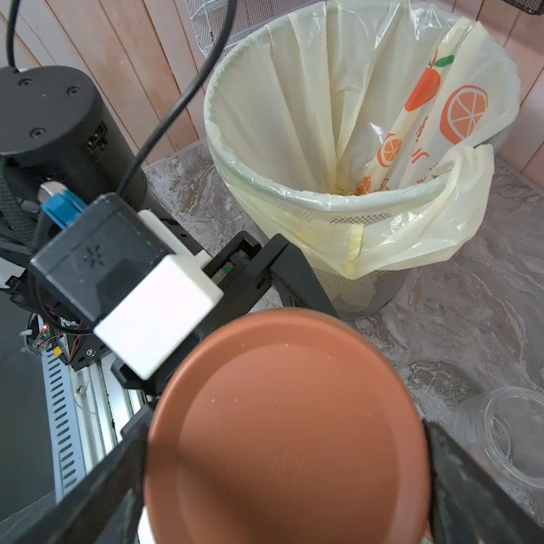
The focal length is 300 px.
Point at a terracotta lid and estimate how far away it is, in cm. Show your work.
Pixel: (286, 450)
Endpoints: (151, 426), (421, 426)
Apparent span = 421 - 151 = 270 px
Physical span ≈ 7.6 cm
Depth = focal length * physical span / apparent span = 300 * 7.6 / 270 = 8.4 cm
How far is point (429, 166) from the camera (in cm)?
34.7
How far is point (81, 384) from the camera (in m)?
0.462
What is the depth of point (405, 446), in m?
0.082
